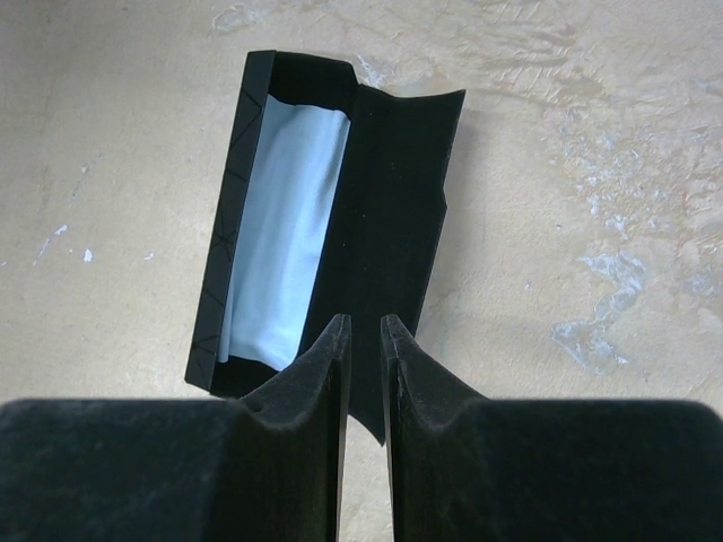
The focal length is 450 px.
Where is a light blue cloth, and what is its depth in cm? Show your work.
Pixel: (302, 141)
Edges: (255, 359), (309, 106)
Span in pixels = sqrt((309 - 255)^2 + (359 - 106)^2) = 259 px
Physical span: about 13.2 cm
Distance from the camera = focal length * physical span / span in pixels = 450 * 13.2 / 259 = 22.9 cm
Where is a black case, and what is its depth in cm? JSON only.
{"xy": [388, 211], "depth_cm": 21.4}
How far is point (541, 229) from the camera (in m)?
0.217
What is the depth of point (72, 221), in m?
0.248
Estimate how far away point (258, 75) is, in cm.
20.1
